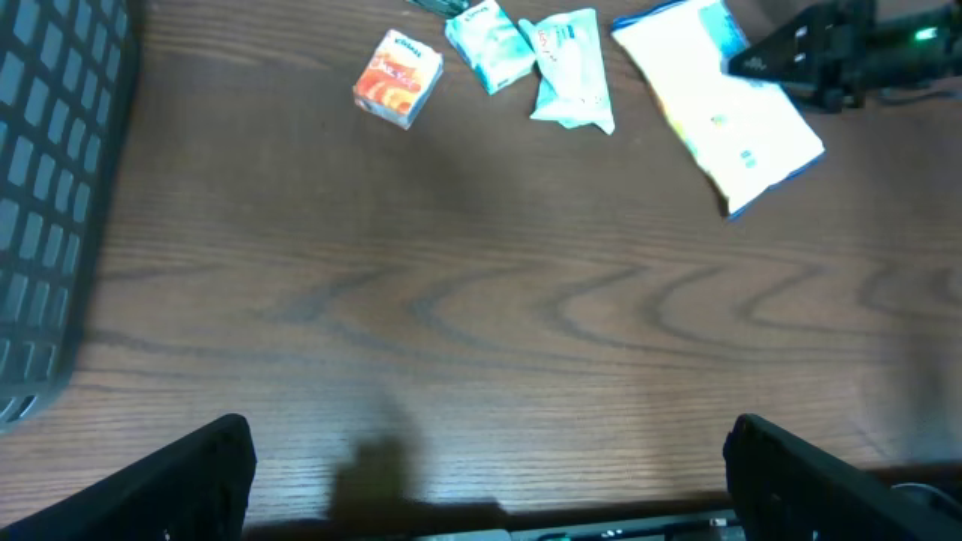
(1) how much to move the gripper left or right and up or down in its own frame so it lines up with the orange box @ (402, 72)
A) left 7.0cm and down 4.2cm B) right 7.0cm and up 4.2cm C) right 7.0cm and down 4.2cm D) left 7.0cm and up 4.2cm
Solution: D
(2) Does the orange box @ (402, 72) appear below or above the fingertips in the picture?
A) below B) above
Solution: B
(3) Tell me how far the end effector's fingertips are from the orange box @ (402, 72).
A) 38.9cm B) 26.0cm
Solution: A
